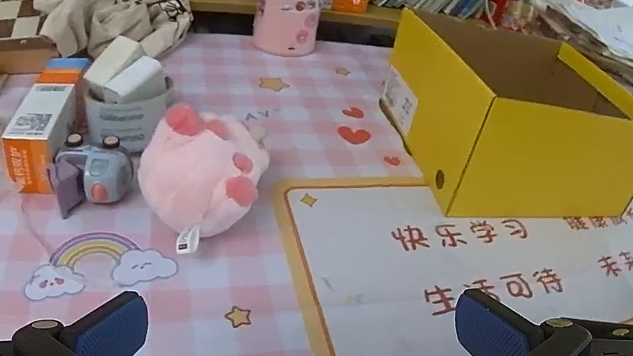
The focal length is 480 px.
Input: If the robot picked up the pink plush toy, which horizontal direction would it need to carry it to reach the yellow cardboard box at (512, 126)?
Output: right
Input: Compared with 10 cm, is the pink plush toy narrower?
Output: yes
